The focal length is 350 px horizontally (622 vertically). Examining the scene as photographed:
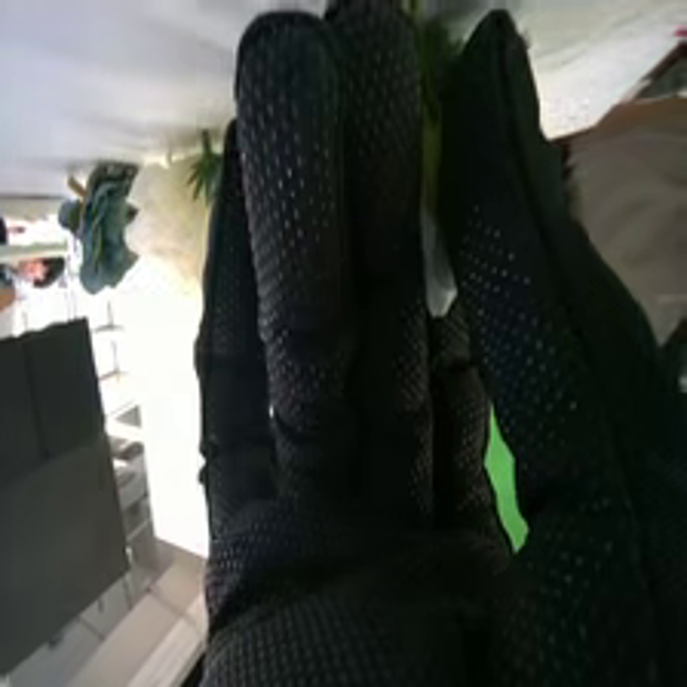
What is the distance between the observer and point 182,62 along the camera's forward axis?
9.7cm

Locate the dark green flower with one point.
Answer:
[108,228]

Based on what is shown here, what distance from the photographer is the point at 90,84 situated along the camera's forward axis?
104mm
